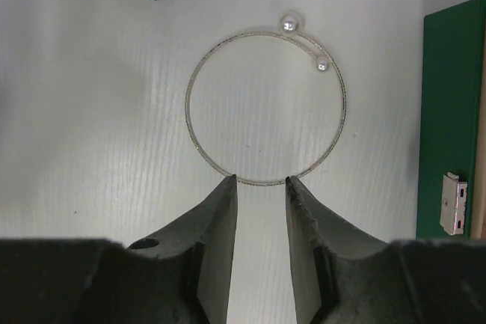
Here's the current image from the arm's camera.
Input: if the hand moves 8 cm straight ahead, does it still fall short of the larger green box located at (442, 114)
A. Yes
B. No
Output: B.
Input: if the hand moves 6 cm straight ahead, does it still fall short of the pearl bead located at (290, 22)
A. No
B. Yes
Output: B.
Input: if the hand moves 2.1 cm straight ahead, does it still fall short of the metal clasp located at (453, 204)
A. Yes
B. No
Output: B.
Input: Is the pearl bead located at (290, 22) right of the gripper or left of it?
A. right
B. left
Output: A.
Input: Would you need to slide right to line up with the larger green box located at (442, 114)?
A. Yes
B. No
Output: A.
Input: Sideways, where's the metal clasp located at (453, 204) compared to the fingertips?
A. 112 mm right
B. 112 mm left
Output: A.
